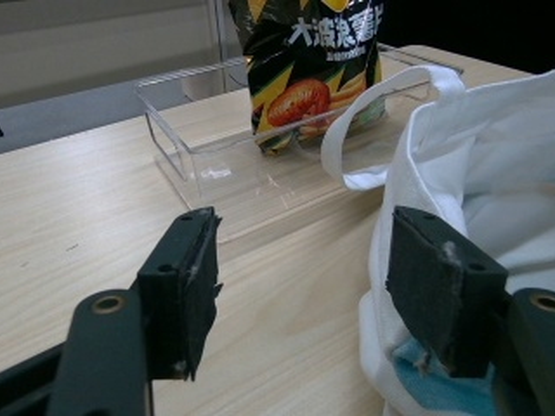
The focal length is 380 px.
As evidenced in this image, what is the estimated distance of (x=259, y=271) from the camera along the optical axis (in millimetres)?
264

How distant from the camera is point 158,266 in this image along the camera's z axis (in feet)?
0.238

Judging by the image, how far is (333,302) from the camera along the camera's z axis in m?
0.242

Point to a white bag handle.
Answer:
(378, 122)

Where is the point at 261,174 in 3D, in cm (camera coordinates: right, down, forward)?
(-1.6, -3.2, 35.7)

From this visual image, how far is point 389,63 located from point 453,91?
0.817 feet

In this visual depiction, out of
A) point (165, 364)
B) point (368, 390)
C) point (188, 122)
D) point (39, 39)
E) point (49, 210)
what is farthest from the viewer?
point (39, 39)

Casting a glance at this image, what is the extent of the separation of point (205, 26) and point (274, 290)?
1.567 m

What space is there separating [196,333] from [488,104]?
206 mm

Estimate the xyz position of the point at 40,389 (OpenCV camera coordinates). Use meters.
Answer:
(-0.039, 0.030, 0.060)

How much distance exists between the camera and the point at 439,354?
7.8 centimetres

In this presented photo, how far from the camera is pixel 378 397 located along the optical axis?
0.193 metres

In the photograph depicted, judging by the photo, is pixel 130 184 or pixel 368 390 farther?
pixel 130 184

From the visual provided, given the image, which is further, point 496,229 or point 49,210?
point 49,210

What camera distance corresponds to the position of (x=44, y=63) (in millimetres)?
1330

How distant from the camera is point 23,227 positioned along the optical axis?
30.5cm

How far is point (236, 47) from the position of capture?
1.663m

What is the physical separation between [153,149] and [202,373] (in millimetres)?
264
